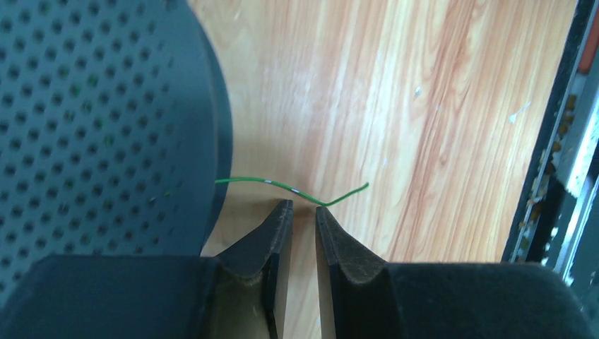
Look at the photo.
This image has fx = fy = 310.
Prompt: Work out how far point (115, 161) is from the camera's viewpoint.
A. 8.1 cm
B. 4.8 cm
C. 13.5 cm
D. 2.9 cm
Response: C

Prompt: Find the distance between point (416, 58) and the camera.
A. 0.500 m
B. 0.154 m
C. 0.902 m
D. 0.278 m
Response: B

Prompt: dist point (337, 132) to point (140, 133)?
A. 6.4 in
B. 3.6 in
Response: B

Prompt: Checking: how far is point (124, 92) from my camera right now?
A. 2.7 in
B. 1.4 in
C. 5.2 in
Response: C

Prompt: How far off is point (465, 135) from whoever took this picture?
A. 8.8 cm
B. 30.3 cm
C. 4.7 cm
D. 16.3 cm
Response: D

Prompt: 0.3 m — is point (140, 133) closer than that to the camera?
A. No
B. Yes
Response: B

